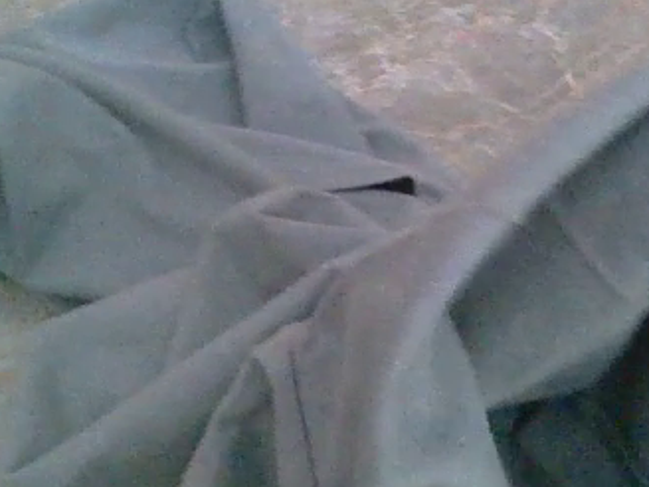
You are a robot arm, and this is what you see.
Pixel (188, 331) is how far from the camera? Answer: 25.5 cm or so.
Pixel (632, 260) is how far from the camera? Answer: 14.3 cm or so.
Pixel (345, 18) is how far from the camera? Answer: 44.5 cm or so.
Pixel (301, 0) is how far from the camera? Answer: 44.6 cm or so.
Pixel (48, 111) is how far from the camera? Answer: 31.3 cm or so.
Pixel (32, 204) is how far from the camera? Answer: 29.8 cm or so.
